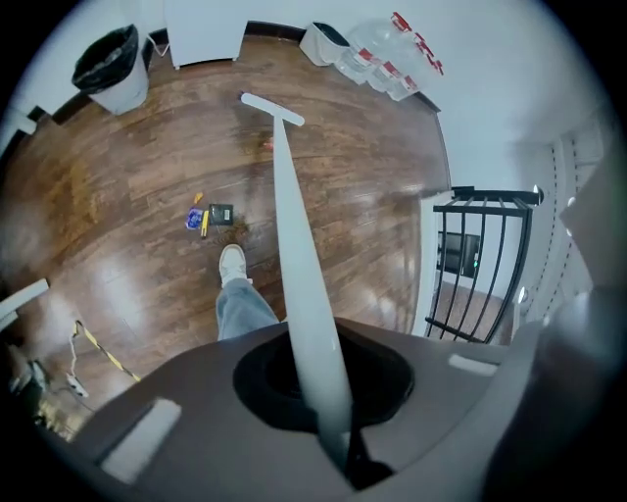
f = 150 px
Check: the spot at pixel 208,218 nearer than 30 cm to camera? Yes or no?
no

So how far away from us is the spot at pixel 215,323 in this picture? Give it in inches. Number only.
21.3

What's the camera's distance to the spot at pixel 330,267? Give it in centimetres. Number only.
79.2

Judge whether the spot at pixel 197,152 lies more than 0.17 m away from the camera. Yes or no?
yes

